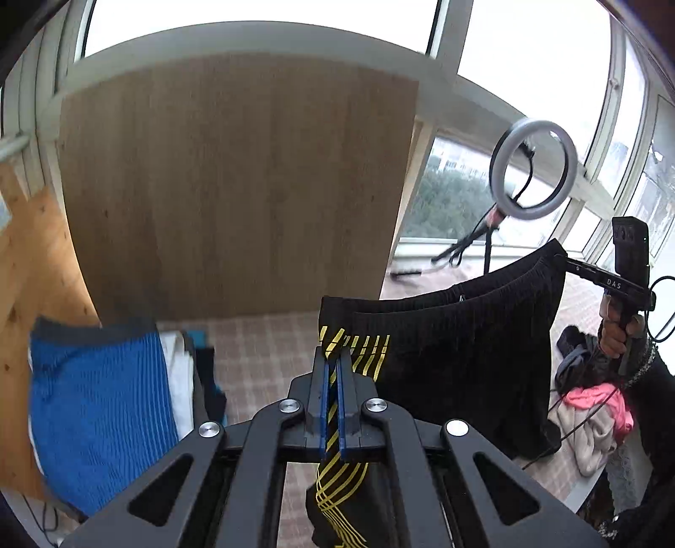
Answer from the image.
[request] Quick check: how far is the wooden board seen at <236, 190> from the spot at <224, 377>?
[reply] 272 mm
[request] What distance separates the spot at <154, 309> from the camera?
[reply] 376 mm
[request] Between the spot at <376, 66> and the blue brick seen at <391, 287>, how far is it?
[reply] not in frame
[request] The spot at <371, 230> and the spot at <202, 127>: which of them is farther from the lens?
[reply] the spot at <371, 230>
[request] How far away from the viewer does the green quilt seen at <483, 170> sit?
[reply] green quilt not visible
